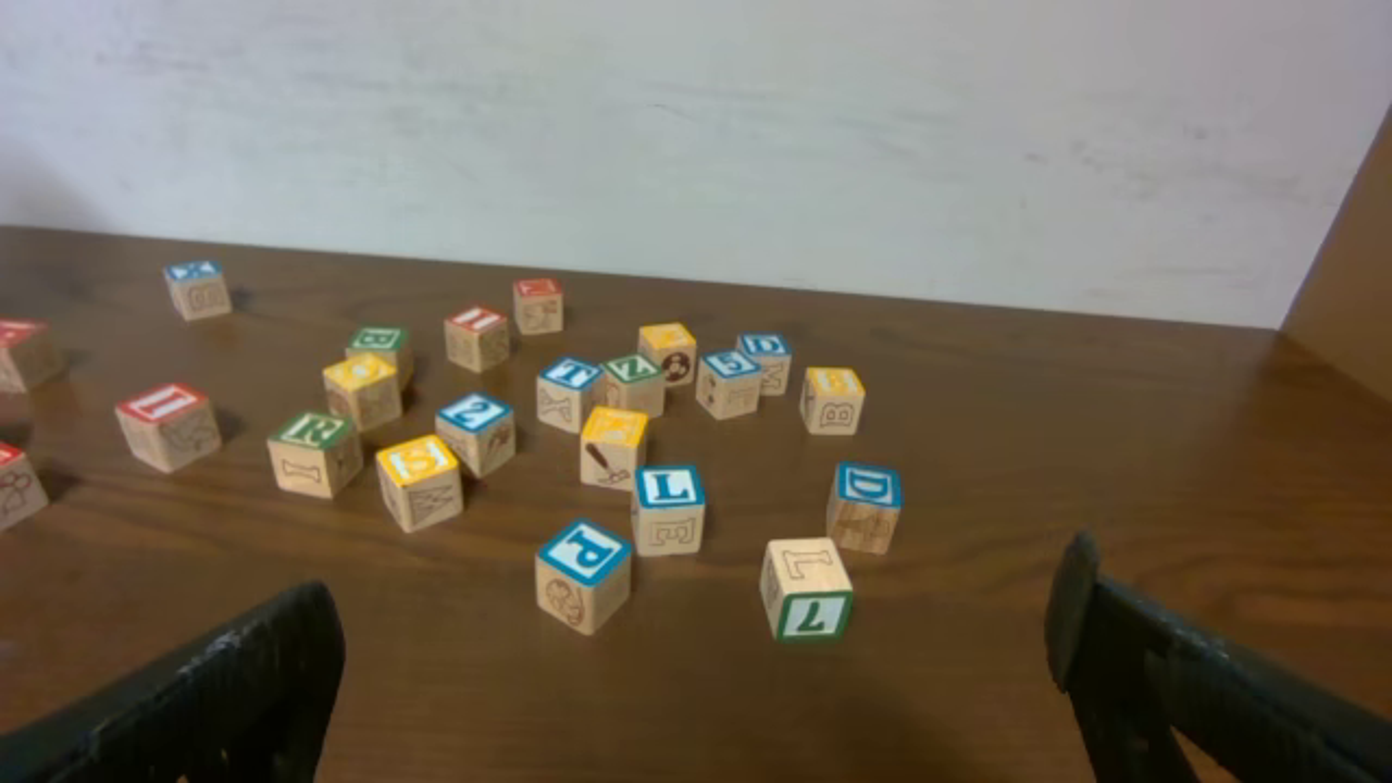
Input: Relative to the yellow-faced cube @ 418,466, is the camera's pointing error a rightward one?
Output: Yes.
Input: If a loop walks image rows from top to bottom, which of the blue-edged cube @ 475,427 or the block @ 588,555 does it hit first?
Output: The blue-edged cube.
